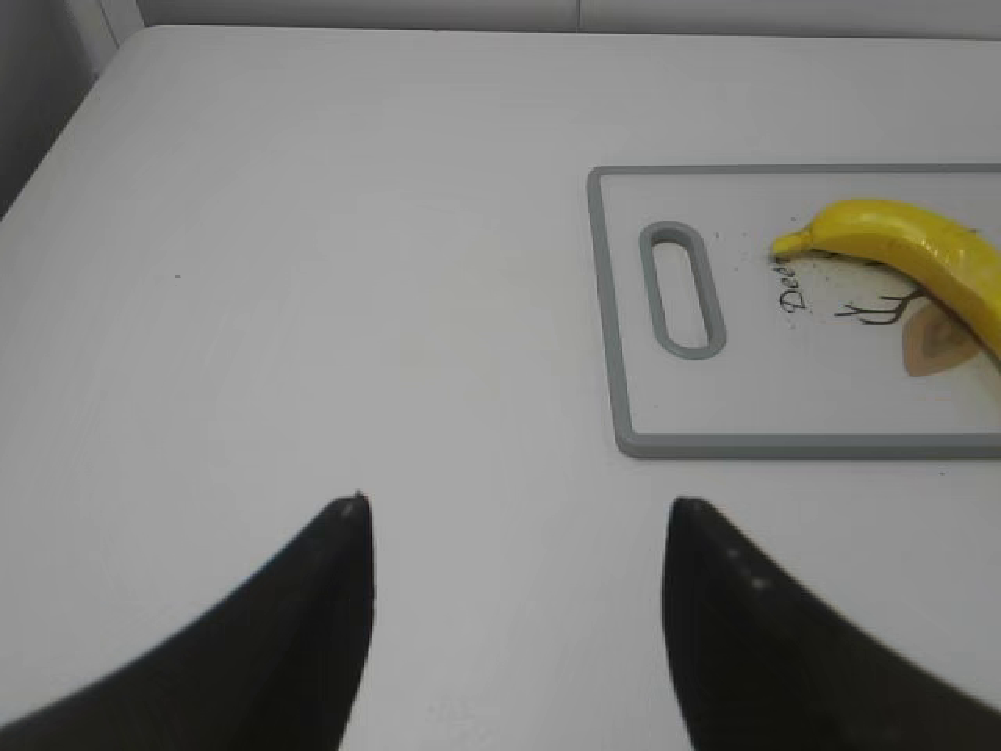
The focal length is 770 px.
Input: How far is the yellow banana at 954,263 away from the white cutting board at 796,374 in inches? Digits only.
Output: 4.3
